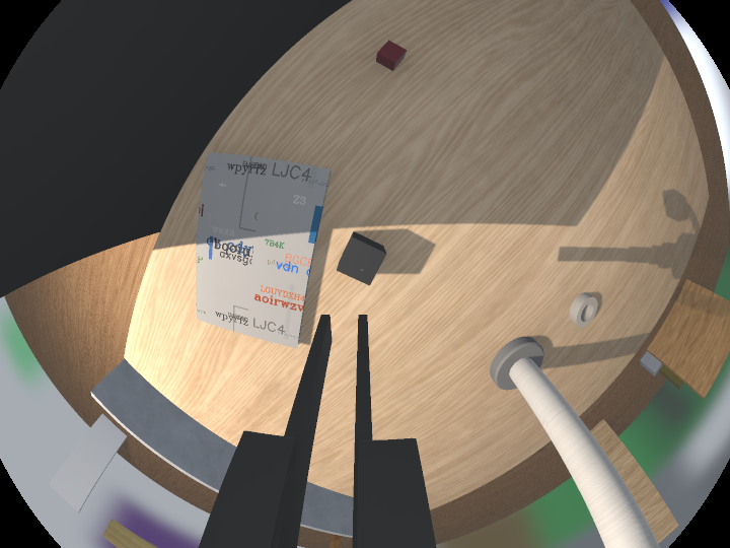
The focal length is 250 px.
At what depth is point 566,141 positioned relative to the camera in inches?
8.95

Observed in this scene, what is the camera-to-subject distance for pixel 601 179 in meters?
0.240

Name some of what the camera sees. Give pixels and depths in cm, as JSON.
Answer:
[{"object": "block", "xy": [361, 259], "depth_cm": 23.7}, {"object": "book", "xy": [257, 244], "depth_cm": 25.5}, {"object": "cube", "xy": [390, 55], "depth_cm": 18.6}]

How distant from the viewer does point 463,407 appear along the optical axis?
13.96 inches

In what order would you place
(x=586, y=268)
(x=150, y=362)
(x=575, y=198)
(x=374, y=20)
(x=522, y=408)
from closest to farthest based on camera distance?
(x=374, y=20) < (x=575, y=198) < (x=586, y=268) < (x=150, y=362) < (x=522, y=408)

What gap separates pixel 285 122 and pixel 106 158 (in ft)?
1.457

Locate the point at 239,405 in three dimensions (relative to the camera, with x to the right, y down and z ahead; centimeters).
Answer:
(-20.7, 21.7, 34.7)

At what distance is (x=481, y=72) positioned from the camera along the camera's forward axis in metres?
0.206

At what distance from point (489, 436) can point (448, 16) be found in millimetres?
681

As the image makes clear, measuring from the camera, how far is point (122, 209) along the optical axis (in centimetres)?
42.3

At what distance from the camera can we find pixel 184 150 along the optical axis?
518 mm

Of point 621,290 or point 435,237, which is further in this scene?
point 621,290

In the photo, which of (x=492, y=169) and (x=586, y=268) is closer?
(x=492, y=169)

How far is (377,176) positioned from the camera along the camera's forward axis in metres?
0.247

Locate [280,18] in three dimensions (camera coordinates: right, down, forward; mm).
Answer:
(-207, -624, 372)

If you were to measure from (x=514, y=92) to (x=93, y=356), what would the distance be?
8.518 ft

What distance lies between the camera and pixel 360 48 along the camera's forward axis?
199 millimetres

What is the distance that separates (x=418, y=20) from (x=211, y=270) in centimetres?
38.4
